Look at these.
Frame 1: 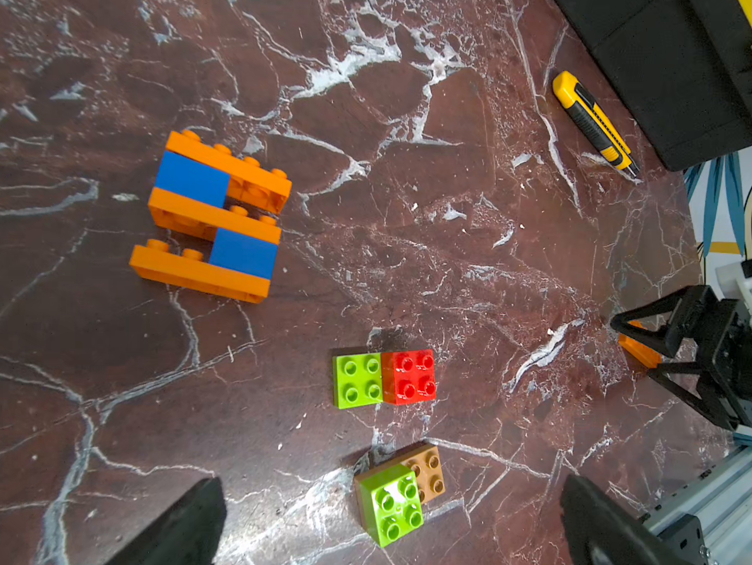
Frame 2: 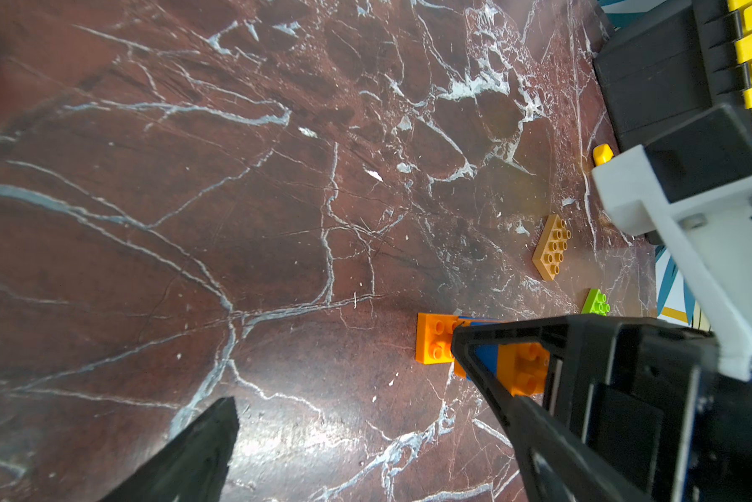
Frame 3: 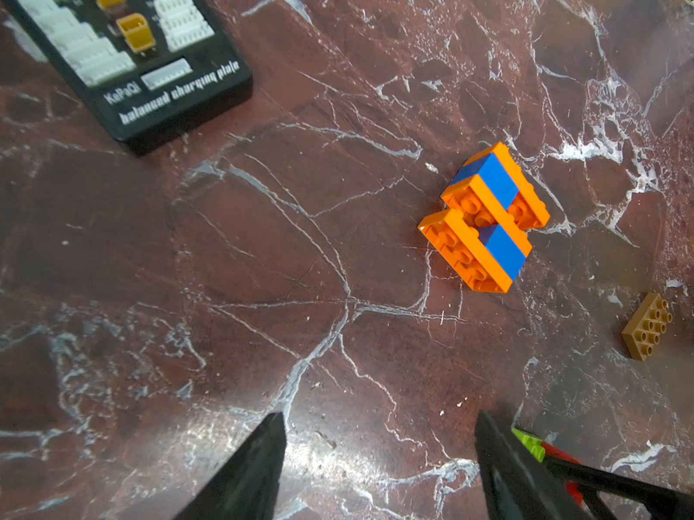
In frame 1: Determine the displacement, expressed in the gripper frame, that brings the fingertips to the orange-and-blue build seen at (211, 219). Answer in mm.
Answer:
left: 94 mm, up: 37 mm, forward: 119 mm
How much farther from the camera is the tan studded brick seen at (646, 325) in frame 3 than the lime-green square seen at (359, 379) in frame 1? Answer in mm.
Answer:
50 mm
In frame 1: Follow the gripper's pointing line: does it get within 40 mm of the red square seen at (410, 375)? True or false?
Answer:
false
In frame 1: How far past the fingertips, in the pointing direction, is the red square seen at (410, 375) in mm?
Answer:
122 mm
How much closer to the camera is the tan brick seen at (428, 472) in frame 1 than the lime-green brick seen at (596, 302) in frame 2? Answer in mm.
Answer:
102 mm
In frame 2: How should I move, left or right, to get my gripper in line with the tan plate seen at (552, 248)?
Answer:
right
